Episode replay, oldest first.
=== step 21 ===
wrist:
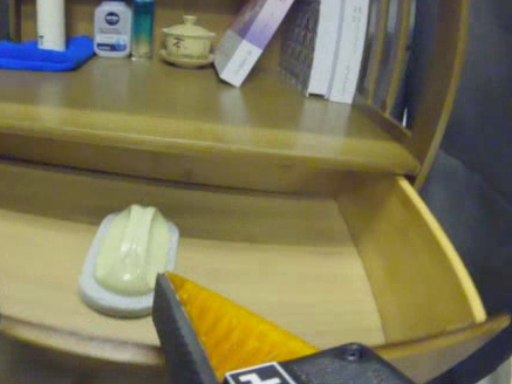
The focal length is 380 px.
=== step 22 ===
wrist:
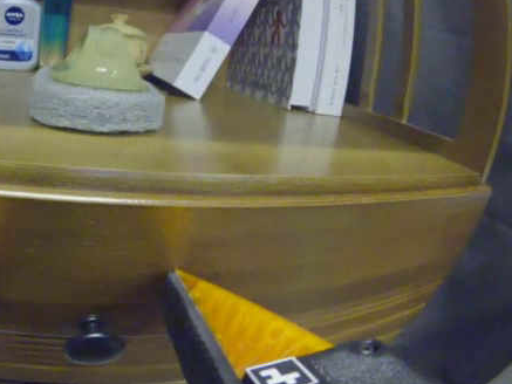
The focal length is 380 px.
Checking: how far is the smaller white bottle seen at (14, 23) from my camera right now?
The camera is 30.3cm from the smaller white bottle seen at (14, 23).
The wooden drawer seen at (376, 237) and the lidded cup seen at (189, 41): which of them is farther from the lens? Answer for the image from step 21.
The lidded cup is deeper.
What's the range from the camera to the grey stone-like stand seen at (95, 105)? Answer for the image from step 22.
Estimated at 15.8cm.
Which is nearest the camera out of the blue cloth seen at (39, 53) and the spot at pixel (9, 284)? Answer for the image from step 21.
Should be the spot at pixel (9, 284).
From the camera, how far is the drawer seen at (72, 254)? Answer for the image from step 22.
Depth: 12.5cm.
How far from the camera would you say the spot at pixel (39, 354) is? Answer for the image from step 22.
It's about 14.4cm away.
